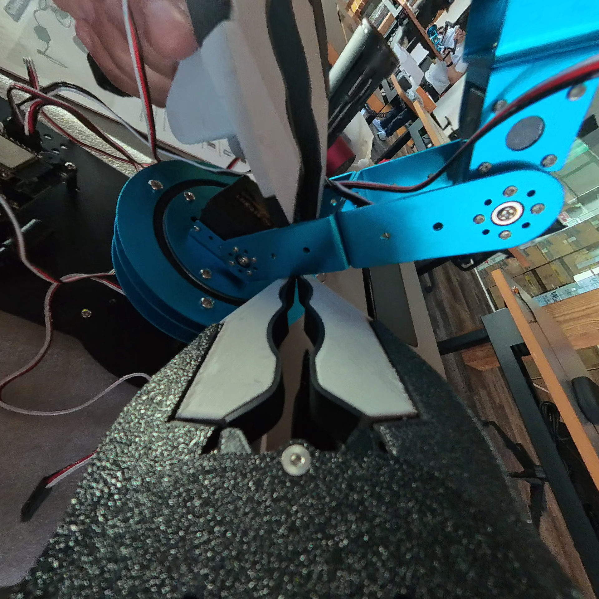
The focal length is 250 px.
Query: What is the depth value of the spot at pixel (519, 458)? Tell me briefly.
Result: The depth of the spot at pixel (519, 458) is 166.3 cm.
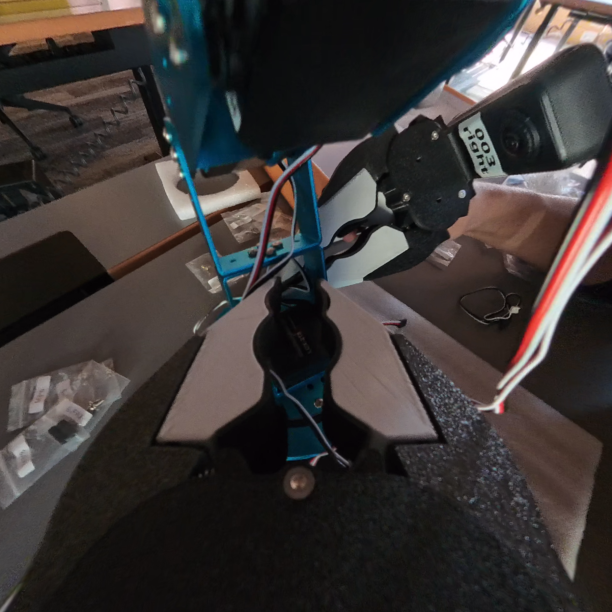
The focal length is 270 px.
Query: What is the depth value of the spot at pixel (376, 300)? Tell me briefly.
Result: The depth of the spot at pixel (376, 300) is 31.1 cm.
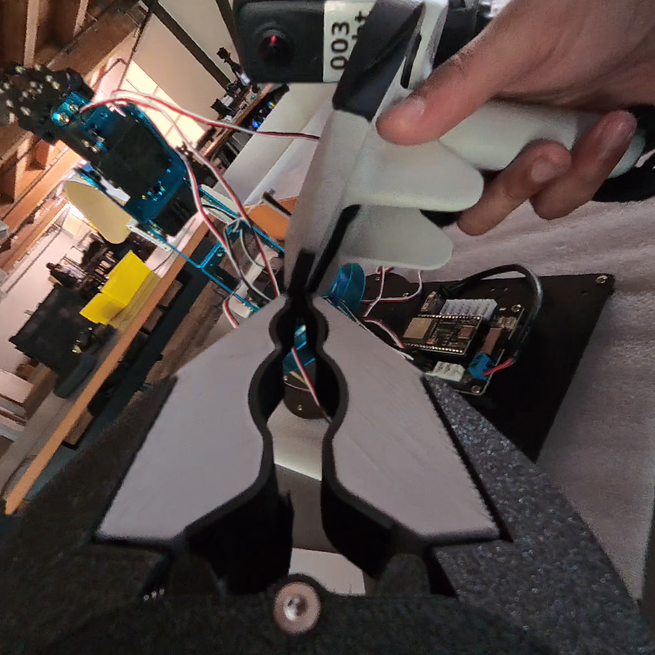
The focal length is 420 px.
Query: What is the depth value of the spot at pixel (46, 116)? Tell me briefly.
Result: The depth of the spot at pixel (46, 116) is 29.6 cm.
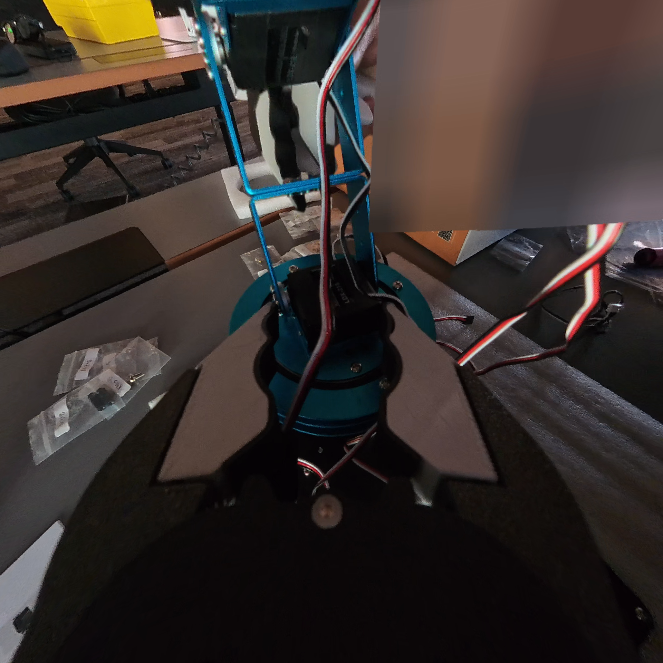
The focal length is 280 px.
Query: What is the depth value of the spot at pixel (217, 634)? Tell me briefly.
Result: The depth of the spot at pixel (217, 634) is 3.8 cm.
